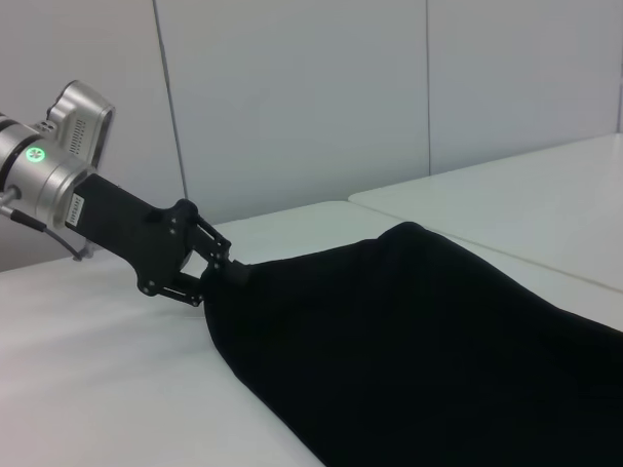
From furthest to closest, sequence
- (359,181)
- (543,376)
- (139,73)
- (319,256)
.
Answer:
(359,181), (139,73), (319,256), (543,376)

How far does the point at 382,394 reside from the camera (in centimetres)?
38.2

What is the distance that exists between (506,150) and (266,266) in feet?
2.00

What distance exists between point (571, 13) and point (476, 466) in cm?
91.0

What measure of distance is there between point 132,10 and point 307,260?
38.0 centimetres

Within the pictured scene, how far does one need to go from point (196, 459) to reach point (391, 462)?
10.7 centimetres

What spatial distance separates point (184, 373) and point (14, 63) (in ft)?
1.49

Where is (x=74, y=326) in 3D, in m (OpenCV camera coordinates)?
(-0.198, 0.078, 0.527)

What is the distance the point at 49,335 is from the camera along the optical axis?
20.38 inches

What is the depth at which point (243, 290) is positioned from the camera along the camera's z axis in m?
0.53

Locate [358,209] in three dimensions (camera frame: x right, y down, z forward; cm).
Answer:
(6.1, -3.1, 80.7)

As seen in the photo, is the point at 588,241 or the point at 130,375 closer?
the point at 130,375

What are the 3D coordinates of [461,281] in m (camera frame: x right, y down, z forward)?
(0.125, 0.040, 0.515)

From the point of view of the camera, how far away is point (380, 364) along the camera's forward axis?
416 mm

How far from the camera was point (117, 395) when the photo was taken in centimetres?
41.7

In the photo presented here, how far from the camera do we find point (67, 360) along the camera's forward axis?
0.47 m

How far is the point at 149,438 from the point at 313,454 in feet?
0.33

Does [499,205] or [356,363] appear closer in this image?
[356,363]

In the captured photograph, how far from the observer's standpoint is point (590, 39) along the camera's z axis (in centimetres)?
104.6

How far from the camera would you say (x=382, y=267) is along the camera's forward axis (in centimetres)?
55.5

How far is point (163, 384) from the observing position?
1.393 feet

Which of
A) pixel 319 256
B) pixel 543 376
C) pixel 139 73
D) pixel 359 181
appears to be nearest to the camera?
pixel 543 376

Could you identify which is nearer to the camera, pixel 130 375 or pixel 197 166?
pixel 130 375
